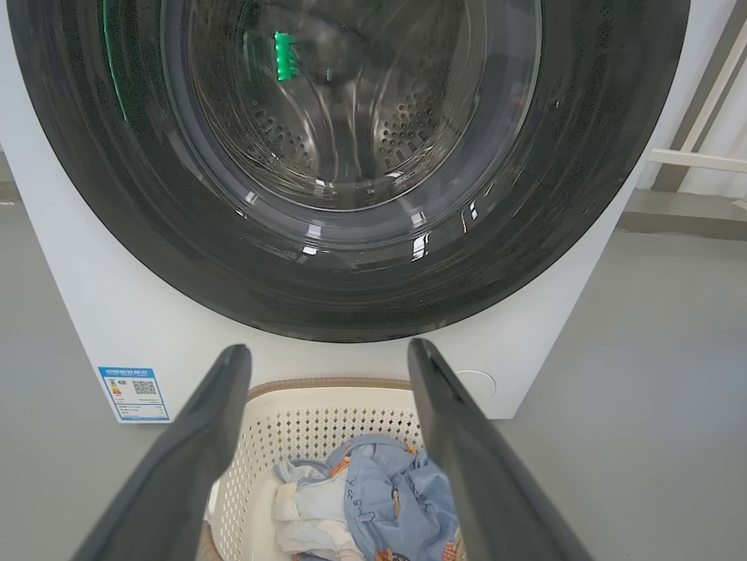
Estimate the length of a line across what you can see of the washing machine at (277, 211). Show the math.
Actual span ≈ 57.3 cm
Edge pixels: (27, 211), (620, 211)
Span in pixels = 620 − 27 = 593 px
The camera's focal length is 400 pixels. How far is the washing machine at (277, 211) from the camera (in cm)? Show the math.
Distance = focal length × actual span / span in pixels = 400 × 57.3 / 593 = 38.7 cm
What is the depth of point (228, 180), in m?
0.373
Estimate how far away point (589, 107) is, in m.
0.305
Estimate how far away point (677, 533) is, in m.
0.486
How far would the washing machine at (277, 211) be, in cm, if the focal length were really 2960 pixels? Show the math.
Distance = focal length × actual span / span in pixels = 2960 × 57.3 / 593 = 286.0 cm
